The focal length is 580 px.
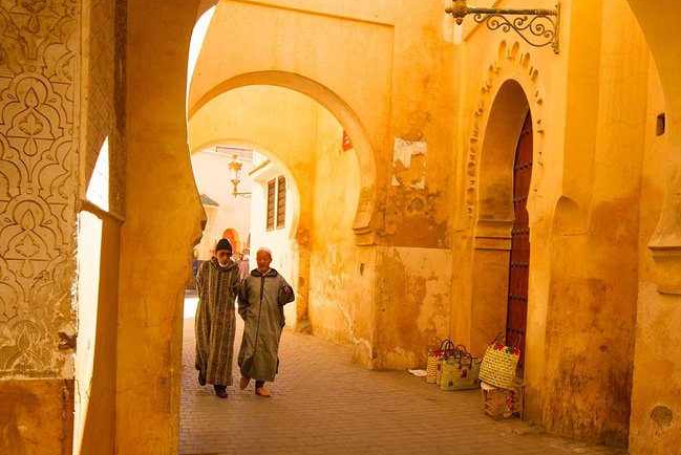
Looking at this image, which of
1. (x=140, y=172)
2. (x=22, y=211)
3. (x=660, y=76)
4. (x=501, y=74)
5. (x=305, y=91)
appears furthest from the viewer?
(x=305, y=91)

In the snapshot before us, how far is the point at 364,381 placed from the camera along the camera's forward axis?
731cm

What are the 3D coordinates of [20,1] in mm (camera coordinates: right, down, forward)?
(-1157, -818, 2088)

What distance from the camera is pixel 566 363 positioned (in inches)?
198

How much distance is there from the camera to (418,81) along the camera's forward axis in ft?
26.1

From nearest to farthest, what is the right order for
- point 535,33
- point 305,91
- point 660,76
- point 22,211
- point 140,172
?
point 22,211, point 140,172, point 660,76, point 535,33, point 305,91

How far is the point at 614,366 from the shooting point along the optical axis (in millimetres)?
4972

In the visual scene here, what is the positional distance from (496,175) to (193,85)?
3.88 m

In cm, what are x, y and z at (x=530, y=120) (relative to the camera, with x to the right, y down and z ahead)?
(228, -129, 692)

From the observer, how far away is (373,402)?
628 cm

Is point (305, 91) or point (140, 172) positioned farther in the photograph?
point (305, 91)

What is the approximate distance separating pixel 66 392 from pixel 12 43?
4.20 feet

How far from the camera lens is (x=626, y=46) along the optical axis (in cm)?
492

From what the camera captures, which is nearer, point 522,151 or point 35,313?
point 35,313

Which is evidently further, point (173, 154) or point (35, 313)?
point (173, 154)

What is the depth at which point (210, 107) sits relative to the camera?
11816mm

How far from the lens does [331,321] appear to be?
36.7 feet

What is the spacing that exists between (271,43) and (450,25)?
2564mm

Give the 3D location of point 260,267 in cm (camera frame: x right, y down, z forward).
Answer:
(-89, 45, 648)

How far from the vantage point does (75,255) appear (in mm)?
2108

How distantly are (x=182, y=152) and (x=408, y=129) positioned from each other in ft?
17.0

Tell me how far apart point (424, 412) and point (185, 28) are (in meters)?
4.40

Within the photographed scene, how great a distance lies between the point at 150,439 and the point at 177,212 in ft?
3.98
